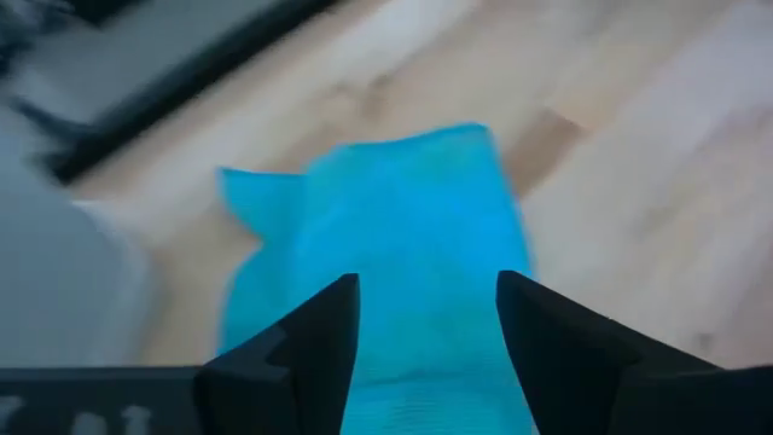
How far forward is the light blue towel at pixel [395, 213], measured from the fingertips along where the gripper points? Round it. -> 8 cm
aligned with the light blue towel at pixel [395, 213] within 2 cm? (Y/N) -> Y
